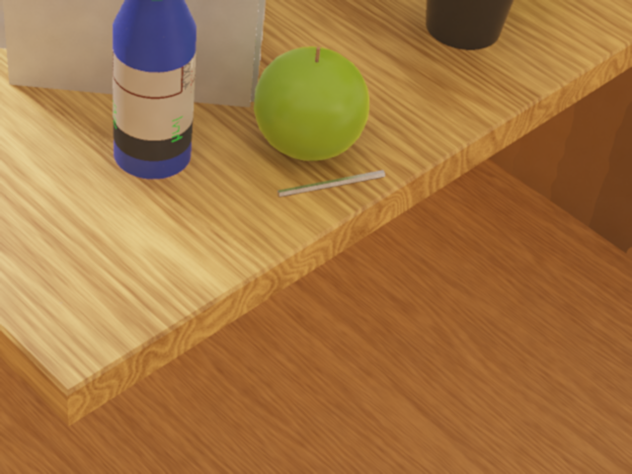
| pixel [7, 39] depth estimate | 882 mm |
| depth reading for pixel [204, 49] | 882 mm |
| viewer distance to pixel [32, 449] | 1712 mm |
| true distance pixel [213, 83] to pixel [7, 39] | 134 mm |
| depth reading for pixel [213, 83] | 901 mm |
